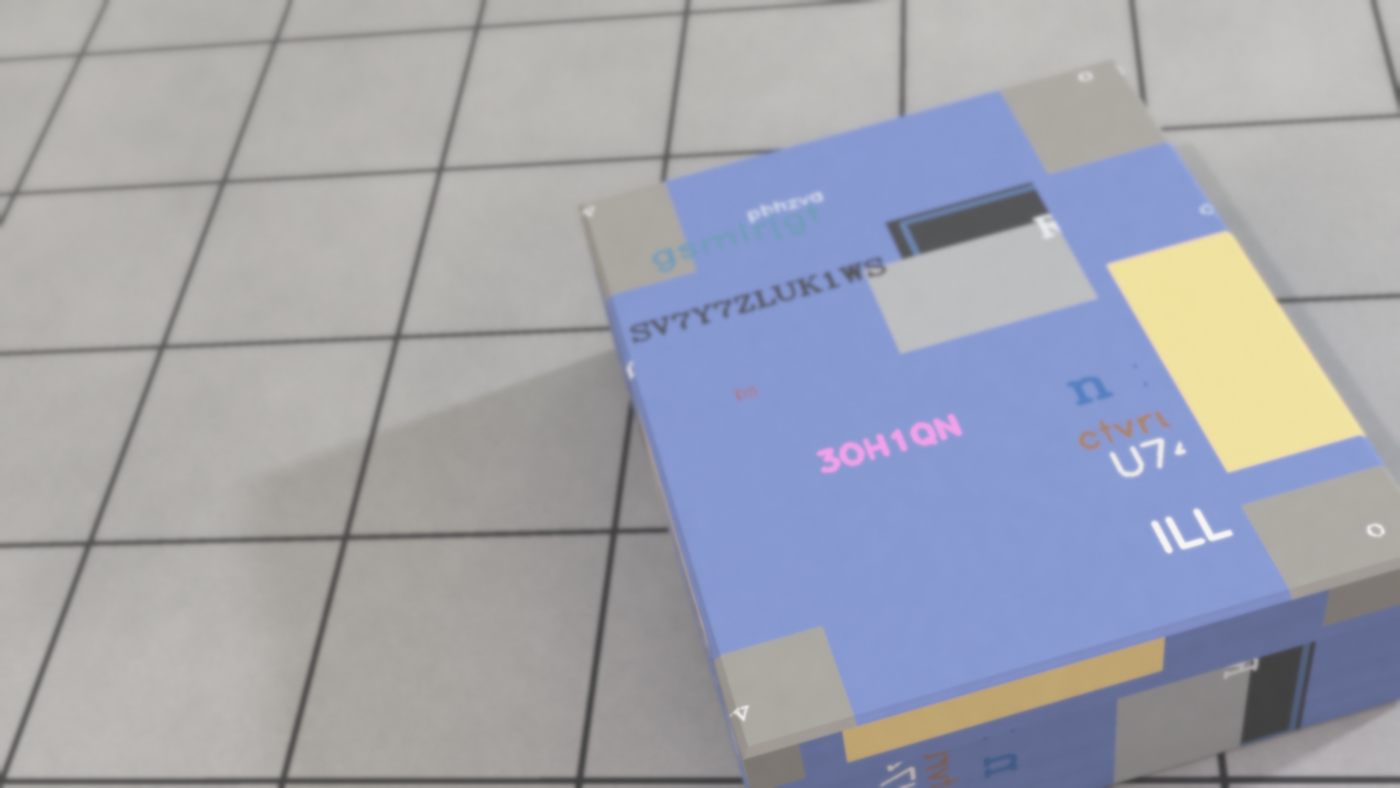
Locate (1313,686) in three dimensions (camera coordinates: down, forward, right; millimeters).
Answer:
(31, 199, 66)

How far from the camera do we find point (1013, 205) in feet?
0.747

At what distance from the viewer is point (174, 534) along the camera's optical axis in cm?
24.9

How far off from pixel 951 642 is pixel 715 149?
120 mm

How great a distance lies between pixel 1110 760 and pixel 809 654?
0.123ft

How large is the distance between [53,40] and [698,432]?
181 millimetres

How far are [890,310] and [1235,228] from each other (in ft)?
0.220

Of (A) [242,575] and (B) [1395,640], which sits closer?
(B) [1395,640]

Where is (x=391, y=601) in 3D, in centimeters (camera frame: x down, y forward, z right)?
(2.7, 23.7, -3.9)

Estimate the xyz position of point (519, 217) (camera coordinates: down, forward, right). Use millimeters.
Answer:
(-27, 282, -28)

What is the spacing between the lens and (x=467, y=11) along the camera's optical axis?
32.0 centimetres

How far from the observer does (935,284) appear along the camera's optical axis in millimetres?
221

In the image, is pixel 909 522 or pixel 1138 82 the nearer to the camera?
pixel 909 522

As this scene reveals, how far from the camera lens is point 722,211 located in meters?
0.235

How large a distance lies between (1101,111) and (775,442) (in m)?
0.066

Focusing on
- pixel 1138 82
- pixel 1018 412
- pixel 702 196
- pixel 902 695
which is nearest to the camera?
pixel 902 695

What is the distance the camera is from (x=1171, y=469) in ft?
0.648

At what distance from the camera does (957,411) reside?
0.207 metres

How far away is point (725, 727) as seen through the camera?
0.217 metres

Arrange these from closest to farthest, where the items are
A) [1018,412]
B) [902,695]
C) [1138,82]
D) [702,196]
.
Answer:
[902,695], [1018,412], [702,196], [1138,82]

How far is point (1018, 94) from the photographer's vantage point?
0.792 ft

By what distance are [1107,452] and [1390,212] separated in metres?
0.083
